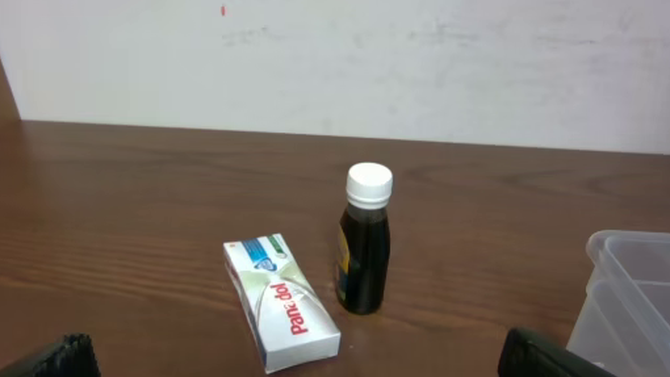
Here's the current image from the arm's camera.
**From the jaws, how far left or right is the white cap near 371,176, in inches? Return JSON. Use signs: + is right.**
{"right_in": 2}

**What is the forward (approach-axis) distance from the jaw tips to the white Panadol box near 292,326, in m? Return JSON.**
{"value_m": 0.14}

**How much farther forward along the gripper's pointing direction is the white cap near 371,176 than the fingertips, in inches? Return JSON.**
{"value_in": 7}

